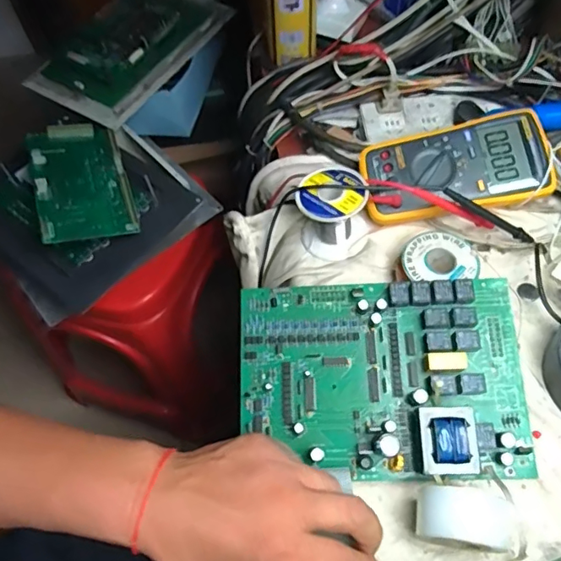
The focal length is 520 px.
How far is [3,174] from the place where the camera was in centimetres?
76.5

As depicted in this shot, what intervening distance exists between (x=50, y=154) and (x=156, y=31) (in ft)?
0.900

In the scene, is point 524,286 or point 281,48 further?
point 281,48

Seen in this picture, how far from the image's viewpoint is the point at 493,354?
42.2cm

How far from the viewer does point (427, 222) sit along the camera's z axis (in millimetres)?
522

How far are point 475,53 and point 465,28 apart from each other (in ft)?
0.099

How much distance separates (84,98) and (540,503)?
79.0 cm

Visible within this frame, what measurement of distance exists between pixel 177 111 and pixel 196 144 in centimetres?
12.1

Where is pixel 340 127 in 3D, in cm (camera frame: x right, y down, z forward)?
(7.2, -18.1, 61.6)

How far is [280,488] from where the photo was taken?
12.08 inches

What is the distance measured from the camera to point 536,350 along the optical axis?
449 mm

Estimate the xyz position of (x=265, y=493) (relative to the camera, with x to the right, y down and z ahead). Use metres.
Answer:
(-0.009, 0.125, 0.304)

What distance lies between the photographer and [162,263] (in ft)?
2.453

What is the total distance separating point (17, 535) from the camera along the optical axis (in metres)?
0.501

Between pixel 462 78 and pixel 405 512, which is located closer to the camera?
pixel 405 512

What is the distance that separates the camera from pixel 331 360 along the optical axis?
433 millimetres

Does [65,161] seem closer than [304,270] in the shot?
No

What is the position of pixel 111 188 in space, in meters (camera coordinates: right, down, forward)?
(-0.227, -0.123, 0.695)

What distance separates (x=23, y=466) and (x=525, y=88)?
59.5 cm

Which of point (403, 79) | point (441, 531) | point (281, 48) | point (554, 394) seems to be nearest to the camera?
point (441, 531)

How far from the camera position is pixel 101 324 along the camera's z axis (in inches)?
30.35

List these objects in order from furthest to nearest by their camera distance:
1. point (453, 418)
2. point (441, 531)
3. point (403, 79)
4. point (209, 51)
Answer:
1. point (209, 51)
2. point (403, 79)
3. point (453, 418)
4. point (441, 531)
